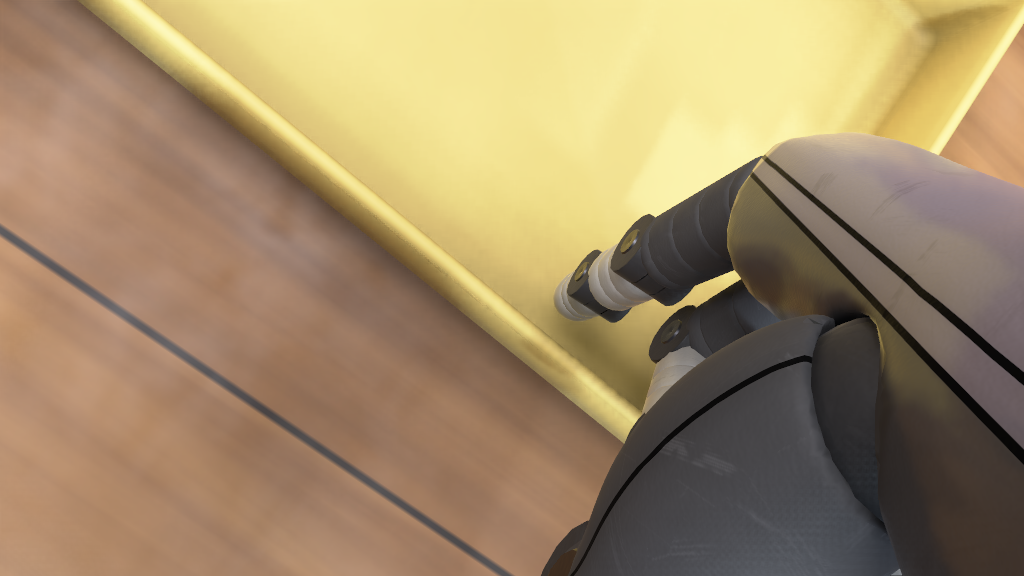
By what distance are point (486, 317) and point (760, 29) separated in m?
0.150

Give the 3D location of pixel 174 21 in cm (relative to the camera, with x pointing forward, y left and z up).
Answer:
(20.5, 9.7, 7.6)

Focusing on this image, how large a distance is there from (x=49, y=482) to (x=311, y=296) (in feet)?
0.278

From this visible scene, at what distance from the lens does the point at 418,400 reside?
0.220 m

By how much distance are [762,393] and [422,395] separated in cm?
15.7

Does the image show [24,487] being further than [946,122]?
No

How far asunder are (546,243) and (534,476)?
2.93 inches

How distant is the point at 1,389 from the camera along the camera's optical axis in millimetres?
192

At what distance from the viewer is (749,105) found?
0.252 meters

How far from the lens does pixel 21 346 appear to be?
19.4 centimetres

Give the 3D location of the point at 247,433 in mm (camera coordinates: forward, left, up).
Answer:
(207, 77, -42)

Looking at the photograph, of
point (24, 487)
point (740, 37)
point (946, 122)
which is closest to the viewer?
point (24, 487)

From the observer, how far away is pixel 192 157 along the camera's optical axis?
0.208 m

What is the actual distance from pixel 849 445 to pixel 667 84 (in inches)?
7.69

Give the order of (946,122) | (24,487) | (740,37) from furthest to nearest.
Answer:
(740,37)
(946,122)
(24,487)

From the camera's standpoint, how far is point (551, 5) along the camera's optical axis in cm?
23.5

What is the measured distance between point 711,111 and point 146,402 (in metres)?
0.201

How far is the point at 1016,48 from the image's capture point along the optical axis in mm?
290

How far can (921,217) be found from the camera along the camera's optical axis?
76mm

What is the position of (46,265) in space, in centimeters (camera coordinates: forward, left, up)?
(19.6, 12.8, 0.6)

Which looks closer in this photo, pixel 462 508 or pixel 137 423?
pixel 137 423

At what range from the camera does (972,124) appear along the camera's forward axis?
0.282m

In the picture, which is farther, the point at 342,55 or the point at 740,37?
the point at 740,37
